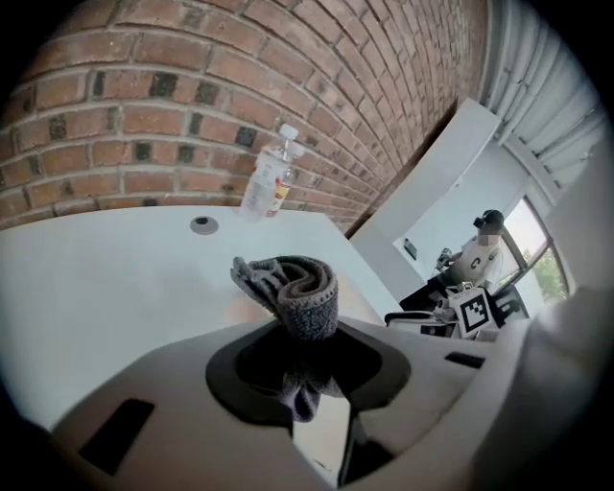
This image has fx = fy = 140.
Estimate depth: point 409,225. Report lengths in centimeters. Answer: Looks like 82.7 cm.
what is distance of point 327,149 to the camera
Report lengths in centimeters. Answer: Estimated at 40.0 cm.
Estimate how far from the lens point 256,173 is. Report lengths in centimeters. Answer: The camera is 26.6 cm from point 256,173.
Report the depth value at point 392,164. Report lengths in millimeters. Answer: 704 mm.
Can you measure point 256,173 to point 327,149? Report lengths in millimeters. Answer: That's roughly 265 mm.
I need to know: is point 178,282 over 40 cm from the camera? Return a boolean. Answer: false
